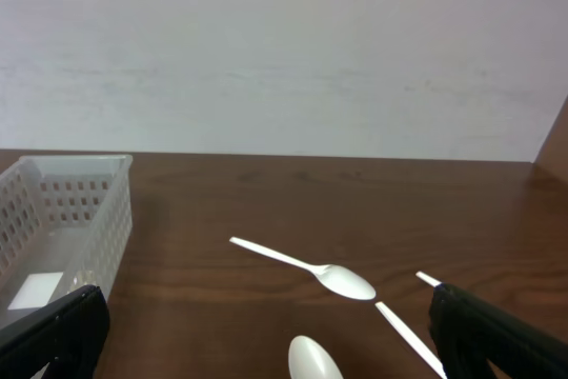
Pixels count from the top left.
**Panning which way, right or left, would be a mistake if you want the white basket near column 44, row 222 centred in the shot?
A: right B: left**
A

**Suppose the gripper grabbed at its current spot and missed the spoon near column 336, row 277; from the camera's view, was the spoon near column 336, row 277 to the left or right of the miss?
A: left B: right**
B

